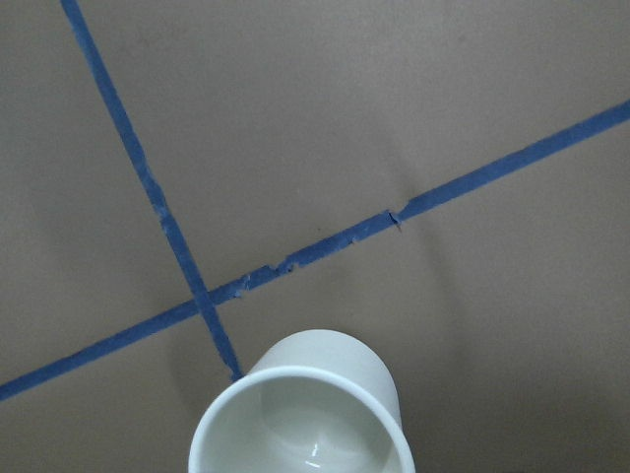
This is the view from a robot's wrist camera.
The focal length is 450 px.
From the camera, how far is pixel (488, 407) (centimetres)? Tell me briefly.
Measured from the camera, pixel (488, 407) is 25.8 centimetres away.
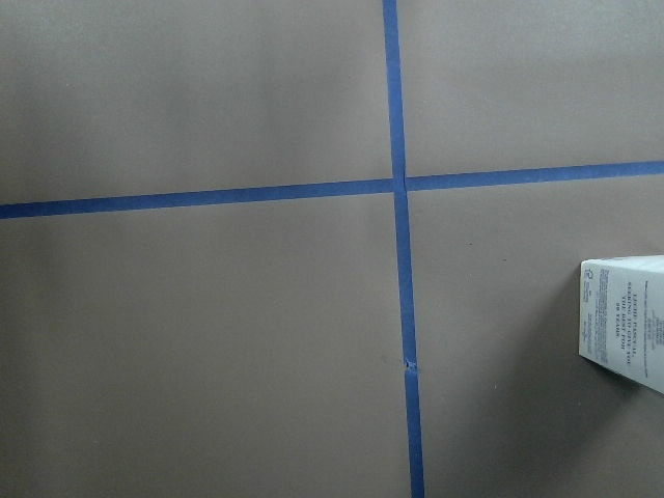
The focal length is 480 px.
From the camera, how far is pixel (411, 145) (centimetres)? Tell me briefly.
Measured from the camera, pixel (411, 145) is 34.5 centimetres away.
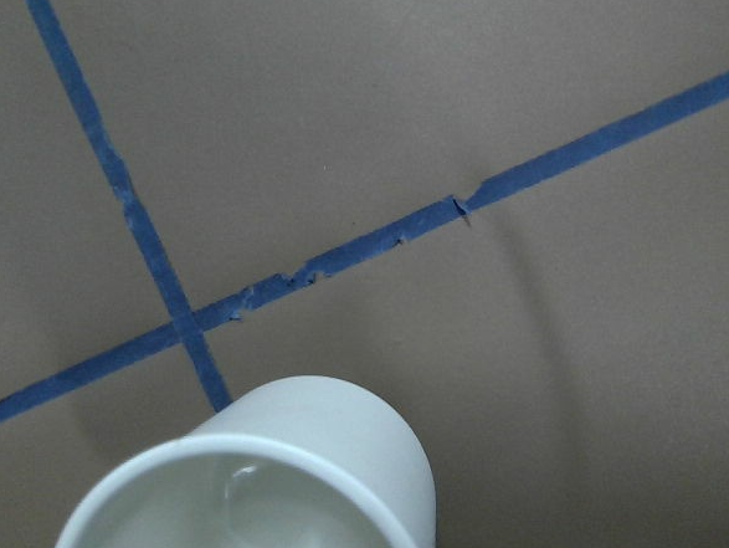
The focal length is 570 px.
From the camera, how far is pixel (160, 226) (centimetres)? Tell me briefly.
Measured from the camera, pixel (160, 226) is 24.5 centimetres away.
